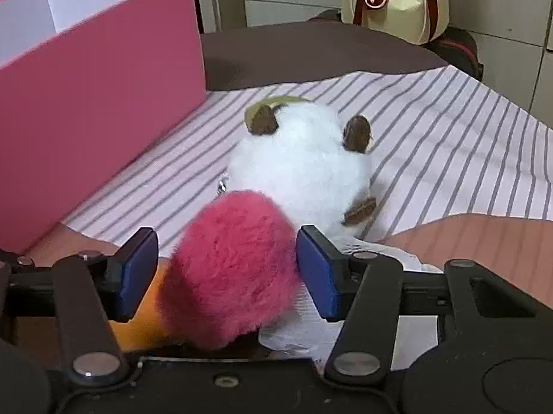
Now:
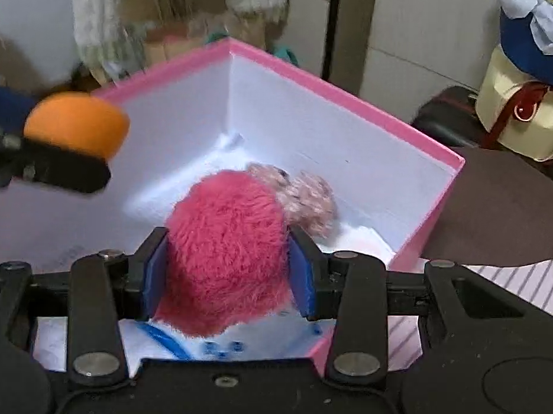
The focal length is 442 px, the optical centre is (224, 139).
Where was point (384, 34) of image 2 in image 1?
out of view
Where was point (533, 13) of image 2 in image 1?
out of view
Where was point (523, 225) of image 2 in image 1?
[338, 58]
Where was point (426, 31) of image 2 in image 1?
out of view
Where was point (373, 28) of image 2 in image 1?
out of view
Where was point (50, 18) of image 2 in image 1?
out of view
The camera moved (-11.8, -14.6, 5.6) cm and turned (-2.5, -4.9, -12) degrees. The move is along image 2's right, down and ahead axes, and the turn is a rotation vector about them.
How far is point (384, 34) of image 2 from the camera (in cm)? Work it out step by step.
Match in image 1: out of view, so can't triangulate
Estimated depth ~ 91.5 cm
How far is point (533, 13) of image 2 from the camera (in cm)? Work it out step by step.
Match in image 1: out of view, so can't triangulate
Estimated depth ~ 45.1 cm
